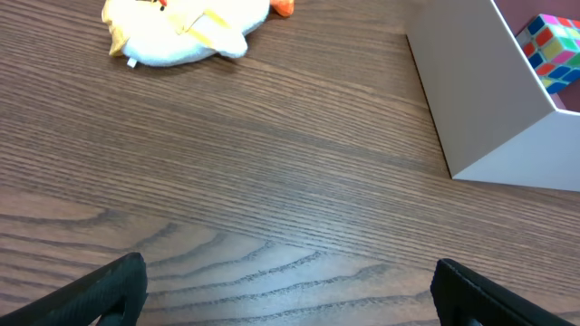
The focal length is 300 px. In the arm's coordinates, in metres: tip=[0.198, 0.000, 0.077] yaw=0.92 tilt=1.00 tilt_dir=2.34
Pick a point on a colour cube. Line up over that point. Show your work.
Colour cube: at (548, 41)
Spot straight below the gripper: (255, 296)
Gap right in the picture ≈ 0.279 m
Gap up in the picture ≈ 0.244 m
Picture right, in the arm's axes = (cos(yaw), sin(yaw)) = (cos(0.92), sin(0.92)) = (0.606, 0.796)
Picture up, in the arm's axes = (-sin(yaw), cos(yaw)) = (-0.796, 0.606)
Move = gap right * picture right + gap up * picture up = 0.279 * (0.606, 0.796) + 0.244 * (-0.796, 0.606) = (-0.025, 0.370) m
Goal = tip + move = (0.198, 0.000) + (-0.025, 0.370) = (0.173, 0.370) m
Distance to move = sqrt((-0.025)^2 + 0.370^2) = 0.371 m
Lined up before the move (within 0.02 m)? 0.371 >= 0.02, so no
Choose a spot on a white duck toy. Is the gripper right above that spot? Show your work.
White duck toy: at (168, 32)
Spot straight below the gripper: (255, 296)
Gap right in the picture ≈ -0.079 m
Gap up in the picture ≈ 0.171 m
Picture right, in the arm's axes = (cos(yaw), sin(yaw)) = (cos(0.92), sin(0.92)) = (0.606, 0.796)
Picture up, in the arm's axes = (-sin(yaw), cos(yaw)) = (-0.796, 0.606)
Move = gap right * picture right + gap up * picture up = -0.079 * (0.606, 0.796) + 0.171 * (-0.796, 0.606) = (-0.184, 0.041) m
Goal = tip + move = (0.198, 0.000) + (-0.184, 0.041) = (0.014, 0.041) m
Distance to move = sqrt((-0.184)^2 + 0.041^2) = 0.189 m
Lined up (within 0.02 m)? 0.189 >= 0.02, so no
